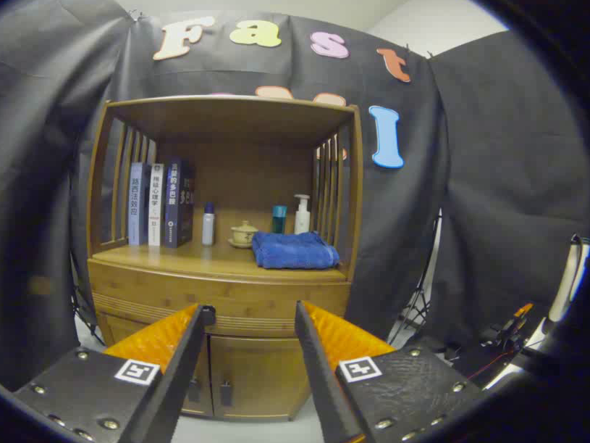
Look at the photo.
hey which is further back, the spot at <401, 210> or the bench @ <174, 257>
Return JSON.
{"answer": "spot at <401, 210>"}

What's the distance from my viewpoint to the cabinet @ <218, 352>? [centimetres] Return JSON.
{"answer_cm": 40.1}

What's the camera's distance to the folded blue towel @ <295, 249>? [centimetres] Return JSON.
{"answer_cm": 48.5}

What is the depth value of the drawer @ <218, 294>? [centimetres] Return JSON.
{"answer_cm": 39.3}

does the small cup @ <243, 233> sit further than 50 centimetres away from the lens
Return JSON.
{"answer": true}

